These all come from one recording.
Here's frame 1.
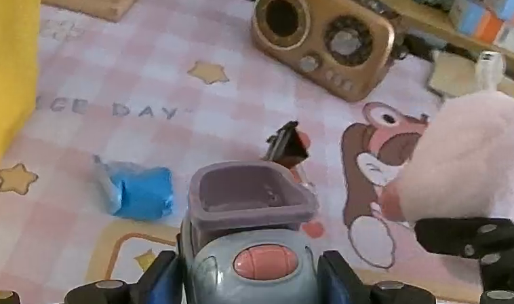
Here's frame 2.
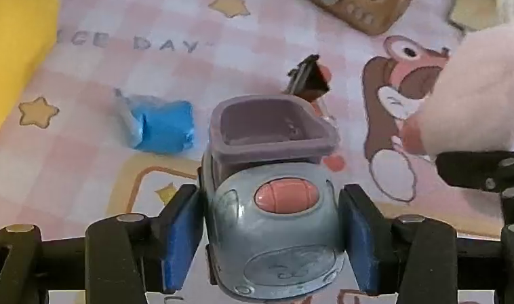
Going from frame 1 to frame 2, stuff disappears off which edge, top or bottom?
top
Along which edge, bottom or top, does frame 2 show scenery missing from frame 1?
bottom
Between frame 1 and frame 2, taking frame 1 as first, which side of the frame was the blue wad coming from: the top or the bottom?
the bottom
